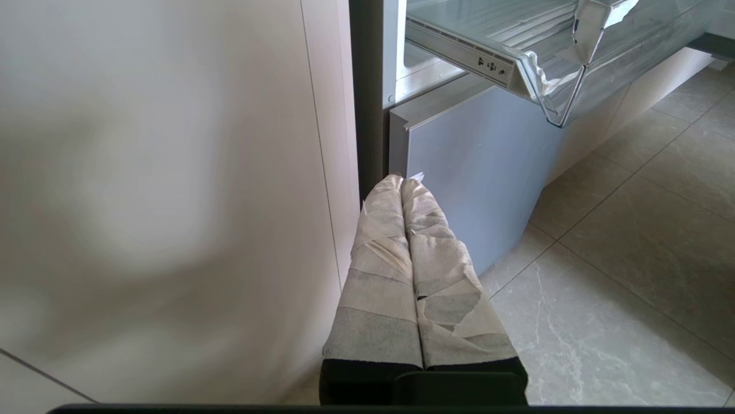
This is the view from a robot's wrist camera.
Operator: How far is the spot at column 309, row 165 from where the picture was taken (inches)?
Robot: 22.8 inches
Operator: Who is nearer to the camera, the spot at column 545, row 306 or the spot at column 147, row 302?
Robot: the spot at column 147, row 302
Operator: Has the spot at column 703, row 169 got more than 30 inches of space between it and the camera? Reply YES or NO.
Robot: YES
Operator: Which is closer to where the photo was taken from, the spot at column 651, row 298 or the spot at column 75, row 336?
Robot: the spot at column 75, row 336
